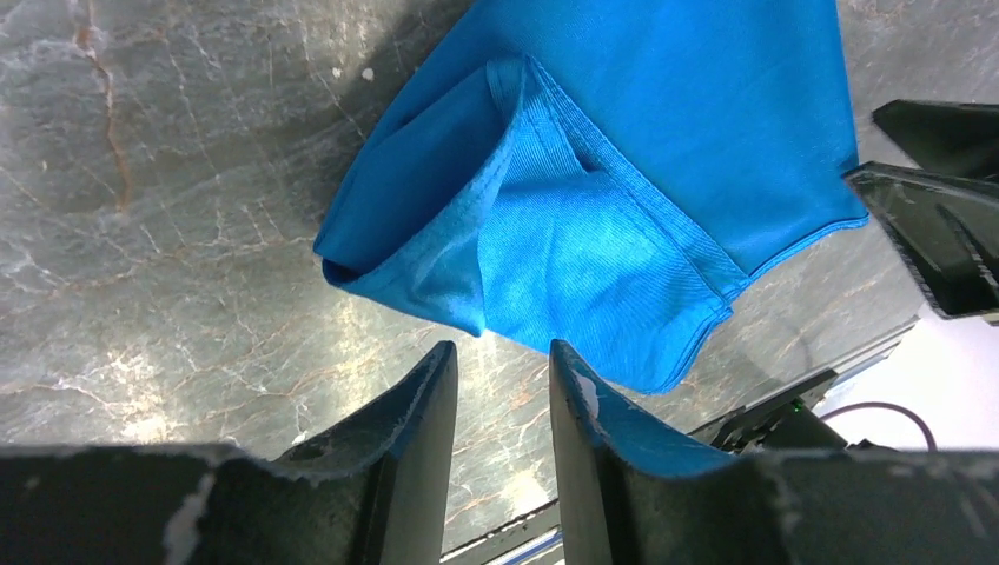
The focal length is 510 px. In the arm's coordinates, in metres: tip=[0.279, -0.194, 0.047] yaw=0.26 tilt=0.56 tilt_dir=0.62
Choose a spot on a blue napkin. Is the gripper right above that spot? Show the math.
Blue napkin: at (604, 158)
Spot straight below the gripper: (471, 310)
Offset right in the image ≈ 0.059 m
Offset up in the image ≈ 0.032 m
Image right, in the arm's axes = (cos(yaw), sin(yaw)) = (cos(0.26), sin(0.26)) = (0.966, 0.257)
Image up, in the arm's axes = (-sin(yaw), cos(yaw)) = (-0.257, 0.966)
Move = offset right * image right + offset up * image up = 0.059 * (0.966, 0.257) + 0.032 * (-0.257, 0.966) = (0.049, 0.046) m
Goal = tip + move = (0.279, -0.194) + (0.049, 0.046) = (0.328, -0.148) m
Length of the move = sqrt(0.049^2 + 0.046^2) = 0.067 m
Lined up (within 0.02 m)? 0.067 >= 0.02, so no
